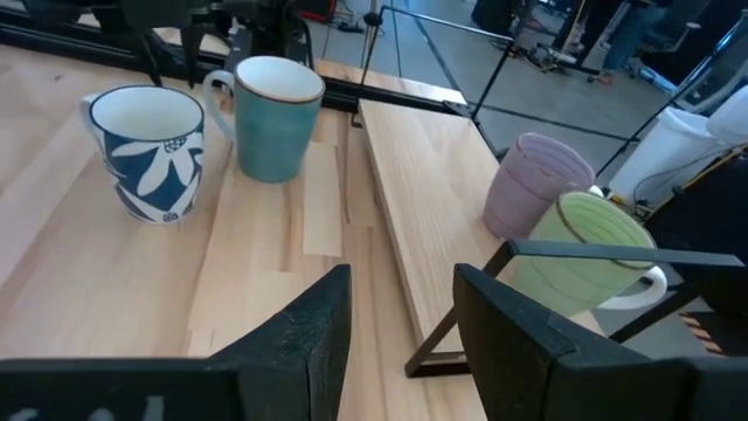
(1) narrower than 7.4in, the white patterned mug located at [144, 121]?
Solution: Yes.
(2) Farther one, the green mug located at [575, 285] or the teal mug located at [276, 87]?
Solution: The teal mug.
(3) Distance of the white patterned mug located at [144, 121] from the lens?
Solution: Approximately 13.7in.
